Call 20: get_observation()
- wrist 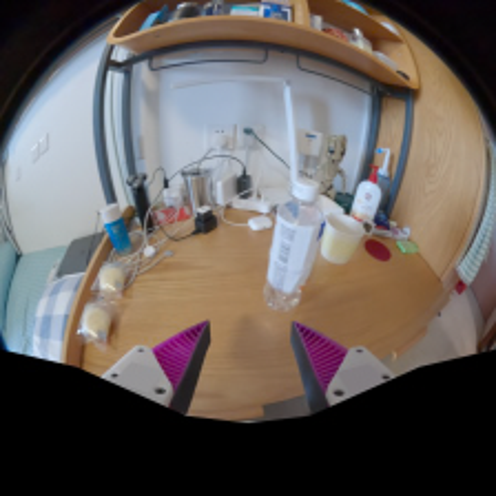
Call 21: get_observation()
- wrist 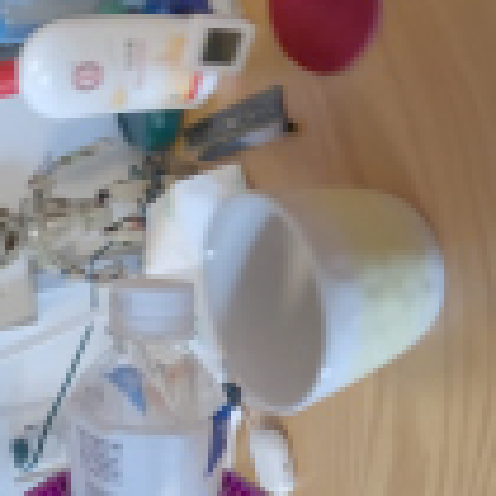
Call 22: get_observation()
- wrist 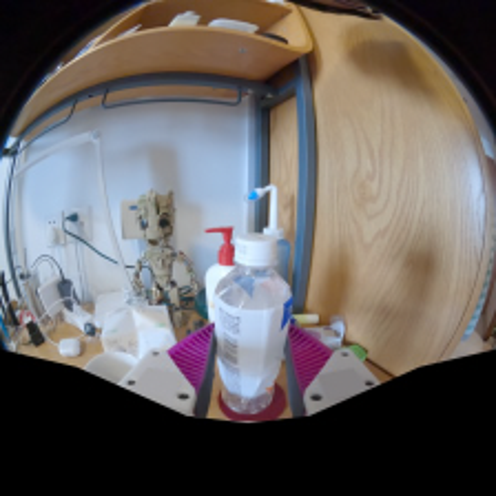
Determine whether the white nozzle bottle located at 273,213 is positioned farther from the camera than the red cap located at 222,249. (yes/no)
yes
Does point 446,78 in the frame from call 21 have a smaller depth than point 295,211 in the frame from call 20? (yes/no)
yes
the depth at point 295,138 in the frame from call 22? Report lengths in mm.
351
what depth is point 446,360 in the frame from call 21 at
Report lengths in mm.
177
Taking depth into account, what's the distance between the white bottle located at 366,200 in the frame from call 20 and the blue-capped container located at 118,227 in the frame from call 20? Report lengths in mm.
631
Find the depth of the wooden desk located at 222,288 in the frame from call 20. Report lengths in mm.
338
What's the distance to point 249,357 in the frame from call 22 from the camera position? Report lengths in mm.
107
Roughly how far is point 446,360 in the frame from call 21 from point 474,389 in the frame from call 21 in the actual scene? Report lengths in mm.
21
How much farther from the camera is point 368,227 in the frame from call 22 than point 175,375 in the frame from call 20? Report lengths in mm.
163
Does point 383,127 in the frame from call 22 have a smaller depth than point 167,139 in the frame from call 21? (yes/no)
yes
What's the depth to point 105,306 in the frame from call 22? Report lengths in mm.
319
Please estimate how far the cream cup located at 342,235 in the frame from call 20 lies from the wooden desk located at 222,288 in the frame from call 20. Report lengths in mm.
247
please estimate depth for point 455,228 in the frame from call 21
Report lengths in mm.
165
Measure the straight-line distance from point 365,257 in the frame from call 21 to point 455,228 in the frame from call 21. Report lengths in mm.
59
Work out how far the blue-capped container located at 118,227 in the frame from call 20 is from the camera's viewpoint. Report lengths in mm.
340
